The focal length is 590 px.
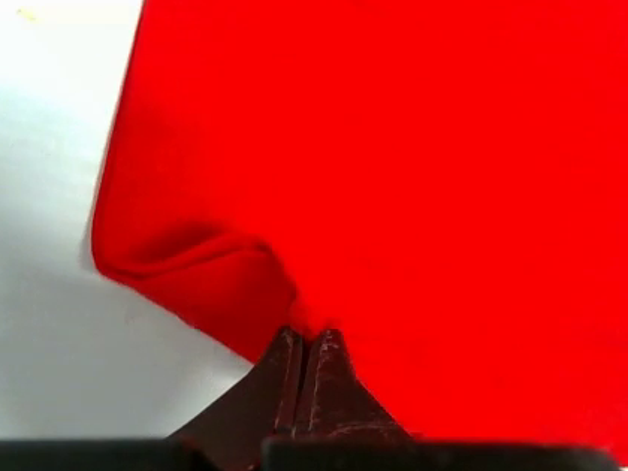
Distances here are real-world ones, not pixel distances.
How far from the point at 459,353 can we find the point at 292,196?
0.09 metres

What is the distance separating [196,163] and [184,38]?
32 mm

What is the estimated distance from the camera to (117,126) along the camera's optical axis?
0.496 feet

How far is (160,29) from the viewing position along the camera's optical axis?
148 millimetres

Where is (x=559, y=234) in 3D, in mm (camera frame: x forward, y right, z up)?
(215, 91, 1)

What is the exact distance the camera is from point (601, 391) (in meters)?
0.25

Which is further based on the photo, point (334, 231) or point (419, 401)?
point (419, 401)

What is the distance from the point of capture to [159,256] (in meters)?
0.16

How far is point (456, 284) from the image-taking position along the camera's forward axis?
205 millimetres

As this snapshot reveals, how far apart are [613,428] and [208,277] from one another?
8.33 inches

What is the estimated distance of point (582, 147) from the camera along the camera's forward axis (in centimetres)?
20.6

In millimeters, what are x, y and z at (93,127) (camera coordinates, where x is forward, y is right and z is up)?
(150, -55, 27)

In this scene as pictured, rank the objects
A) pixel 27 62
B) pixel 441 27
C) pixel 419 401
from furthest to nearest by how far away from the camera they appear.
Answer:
pixel 419 401
pixel 441 27
pixel 27 62

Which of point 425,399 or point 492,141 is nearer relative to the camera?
point 492,141

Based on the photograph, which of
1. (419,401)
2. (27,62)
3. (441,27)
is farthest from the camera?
(419,401)

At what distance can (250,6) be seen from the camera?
0.15 m

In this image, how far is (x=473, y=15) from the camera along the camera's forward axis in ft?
0.57

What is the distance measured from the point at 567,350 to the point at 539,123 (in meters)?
0.10

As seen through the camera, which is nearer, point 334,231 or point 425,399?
point 334,231

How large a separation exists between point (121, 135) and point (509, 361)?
165mm

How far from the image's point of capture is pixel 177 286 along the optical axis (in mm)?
167

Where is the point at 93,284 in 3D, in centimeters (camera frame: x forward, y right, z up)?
(16.2, -6.0, -1.4)

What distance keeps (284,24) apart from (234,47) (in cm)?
1.5
